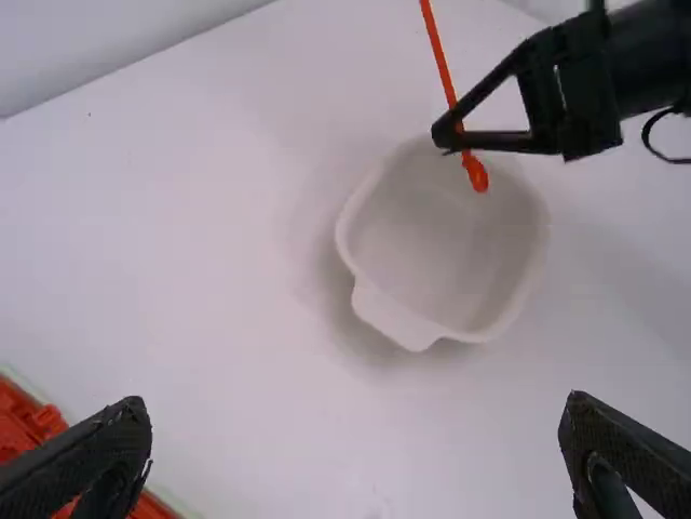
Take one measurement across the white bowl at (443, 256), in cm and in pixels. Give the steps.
Physical span ≈ 14.8 cm
Edges: (351, 197), (530, 289)
Span in pixels = √((530 - 351)² + (289 - 197)²) = 201 px
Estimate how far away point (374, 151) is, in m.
0.412
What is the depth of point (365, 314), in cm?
25.8
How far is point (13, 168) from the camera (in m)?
0.302
